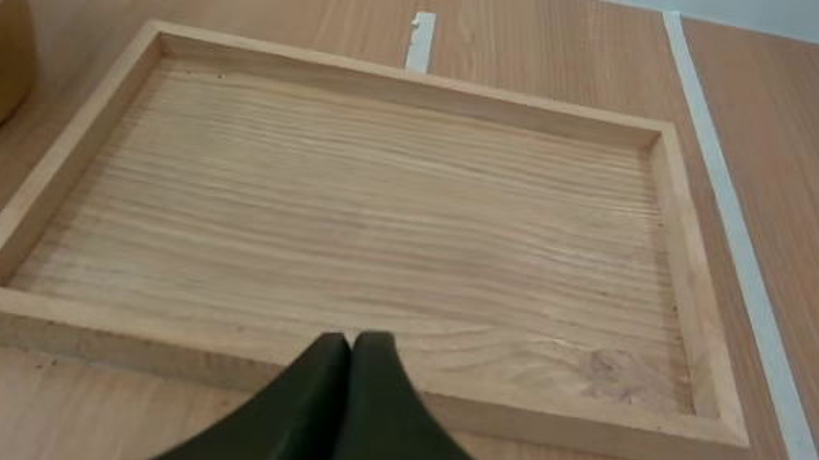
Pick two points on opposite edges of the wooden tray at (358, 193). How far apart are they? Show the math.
Real size ~ 26.2 cm
Edges: (31, 174), (716, 301)
Size in pixels = sqrt((716 - 31)**2 + (301 - 174)**2) = 697 px
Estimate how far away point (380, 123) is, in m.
0.300
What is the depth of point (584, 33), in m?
0.398
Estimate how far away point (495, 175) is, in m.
0.290
